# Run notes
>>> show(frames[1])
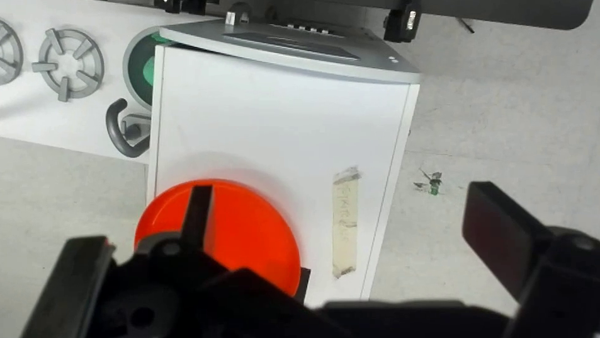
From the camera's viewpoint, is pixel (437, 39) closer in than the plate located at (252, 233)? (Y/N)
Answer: N
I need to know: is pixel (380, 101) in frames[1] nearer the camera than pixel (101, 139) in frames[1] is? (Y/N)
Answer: Y
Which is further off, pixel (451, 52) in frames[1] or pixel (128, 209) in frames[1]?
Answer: Pixel (128, 209) in frames[1]
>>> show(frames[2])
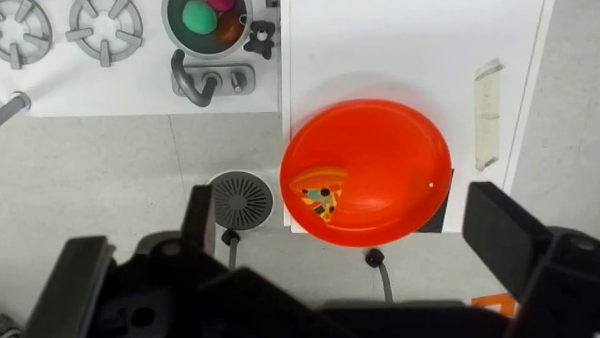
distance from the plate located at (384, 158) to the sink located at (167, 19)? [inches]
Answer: 19.8in
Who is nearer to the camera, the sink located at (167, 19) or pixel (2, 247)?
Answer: The sink located at (167, 19)
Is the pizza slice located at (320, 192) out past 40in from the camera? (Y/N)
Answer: N
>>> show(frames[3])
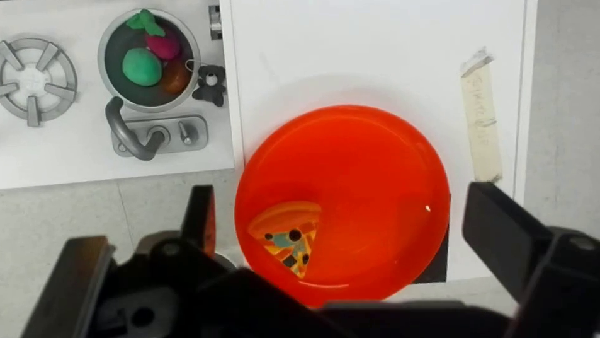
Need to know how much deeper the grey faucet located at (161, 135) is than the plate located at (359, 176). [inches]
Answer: 12.6in
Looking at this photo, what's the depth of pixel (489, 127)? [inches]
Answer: 16.3in
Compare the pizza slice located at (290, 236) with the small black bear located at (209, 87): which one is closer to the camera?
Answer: The pizza slice
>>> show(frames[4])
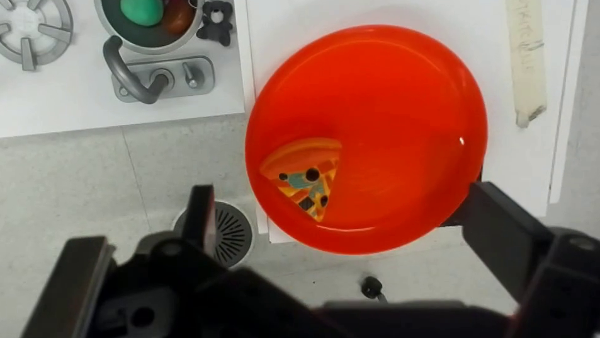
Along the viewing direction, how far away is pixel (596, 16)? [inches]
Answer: 48.8in
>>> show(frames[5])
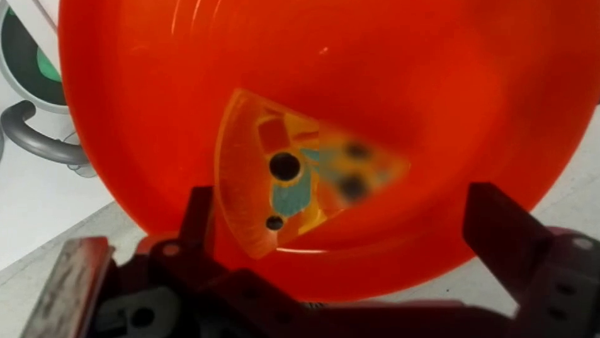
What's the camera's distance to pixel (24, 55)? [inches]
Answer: 21.0in
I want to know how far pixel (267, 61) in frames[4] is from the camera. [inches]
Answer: 13.5in
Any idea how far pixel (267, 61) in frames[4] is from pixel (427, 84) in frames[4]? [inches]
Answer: 4.8in
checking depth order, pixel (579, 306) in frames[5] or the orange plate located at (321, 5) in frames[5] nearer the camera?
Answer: Pixel (579, 306) in frames[5]
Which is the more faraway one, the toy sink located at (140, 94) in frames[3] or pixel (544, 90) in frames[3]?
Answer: Pixel (544, 90) in frames[3]
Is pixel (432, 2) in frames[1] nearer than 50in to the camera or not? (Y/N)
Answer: Y
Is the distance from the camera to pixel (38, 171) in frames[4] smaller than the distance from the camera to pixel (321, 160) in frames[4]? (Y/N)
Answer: N
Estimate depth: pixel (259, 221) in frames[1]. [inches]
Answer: 19.2in
